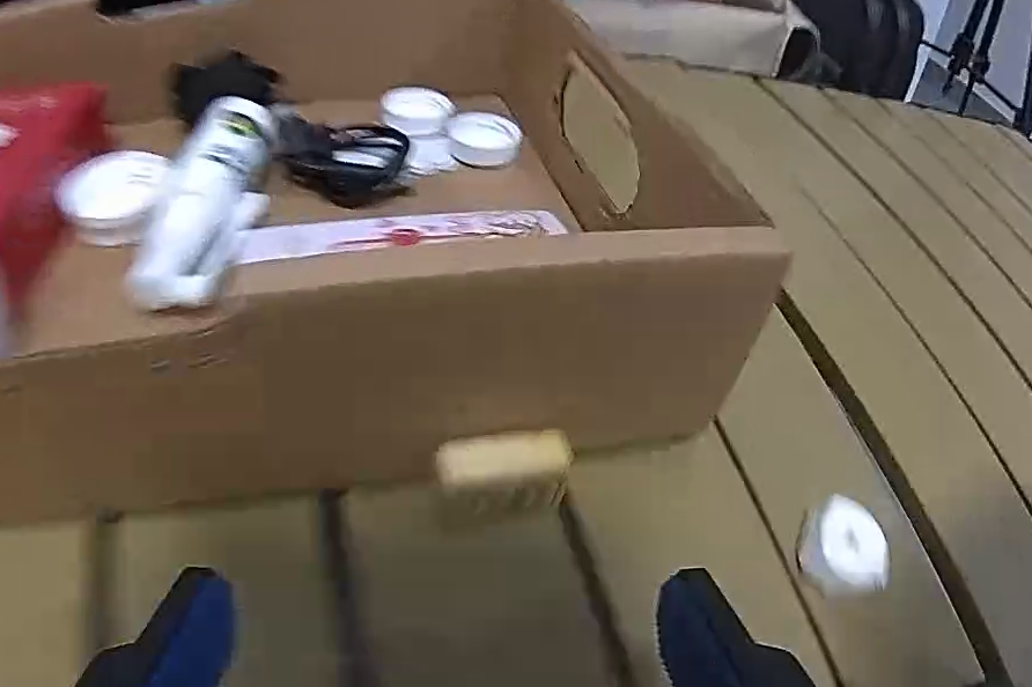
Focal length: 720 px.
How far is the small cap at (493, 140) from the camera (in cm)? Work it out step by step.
Real size ≈ 2.9 cm
Endpoints: (450, 140), (522, 140)
Size in the image = 522 - 450 = 72 px
Depth = focal length · real size / size in the image = 720 · 2.9 / 72 = 29.0 cm
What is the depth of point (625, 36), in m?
0.40
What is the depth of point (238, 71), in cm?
26.3
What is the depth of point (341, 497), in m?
0.18
